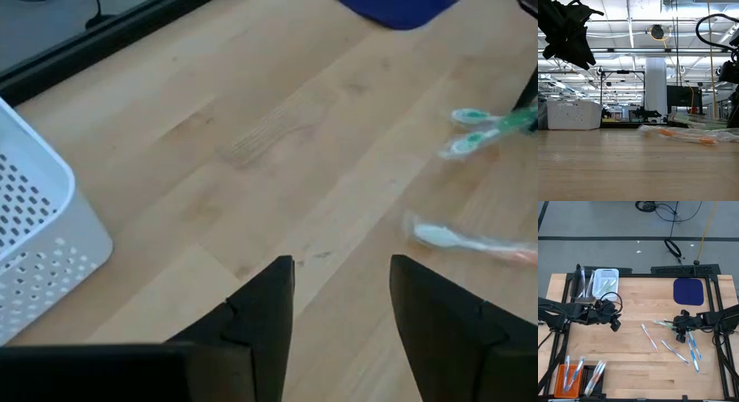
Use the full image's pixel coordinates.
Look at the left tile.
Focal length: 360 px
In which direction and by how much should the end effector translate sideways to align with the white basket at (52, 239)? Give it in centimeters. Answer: 14.3 cm to the left
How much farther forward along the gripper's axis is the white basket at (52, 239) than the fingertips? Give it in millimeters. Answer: 73 mm
